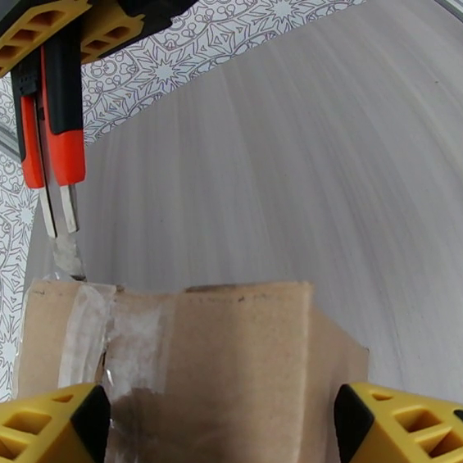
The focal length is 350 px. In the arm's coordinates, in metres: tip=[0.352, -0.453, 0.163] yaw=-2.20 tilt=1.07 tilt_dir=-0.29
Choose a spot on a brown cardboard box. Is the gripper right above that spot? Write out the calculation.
Brown cardboard box: pixel (231, 352)
Going straight down, the gripper lands at: (335, 401)
Offset right in the image ≈ 0.007 m (as if seen from straight overhead; perspective puts the point's pixel left of the landing spot)
Offset up in the image ≈ 0.015 m
Image right, in the arm's axes = (cos(yaw), sin(yaw)) = (cos(-2.20), sin(-2.20)) = (-0.589, -0.808)
Image up, in the arm's axes = (-sin(yaw), cos(yaw)) = (0.808, -0.589)
Move = offset right × image right + offset up × image up = 0.007 × (-0.589, -0.808) + 0.015 × (0.808, -0.589) = (0.008, -0.014) m
Goal = tip + move = (0.352, -0.453) + (0.008, -0.014) = (0.360, -0.467) m
Distance to move = √(0.008² + (-0.014)²) = 0.016 m
Lined up (within 0.02 m)? 0.016 < 0.02, so yes
